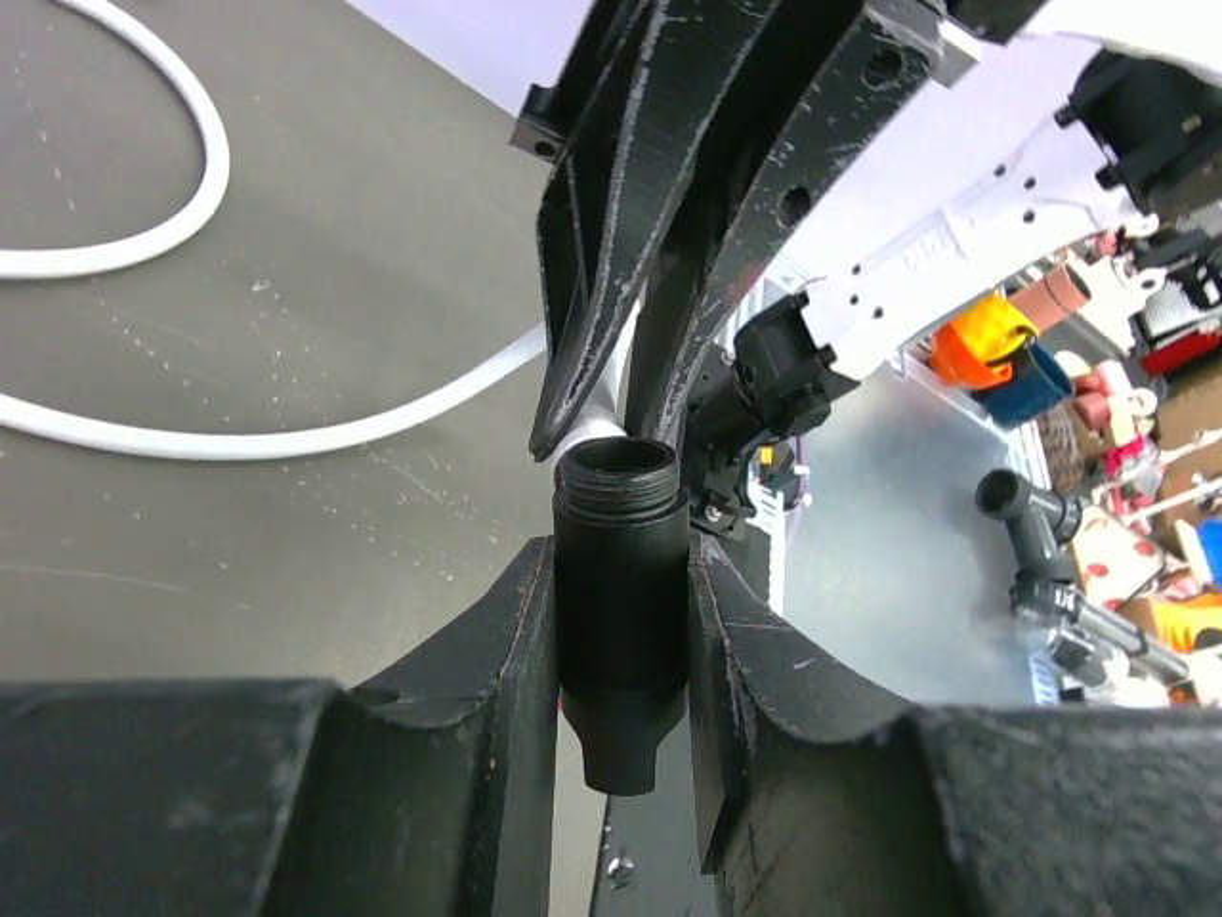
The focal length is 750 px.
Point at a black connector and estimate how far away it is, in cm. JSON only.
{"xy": [619, 554], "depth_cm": 12.0}
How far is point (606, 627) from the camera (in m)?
0.124
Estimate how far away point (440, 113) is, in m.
0.642
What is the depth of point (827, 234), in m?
0.815
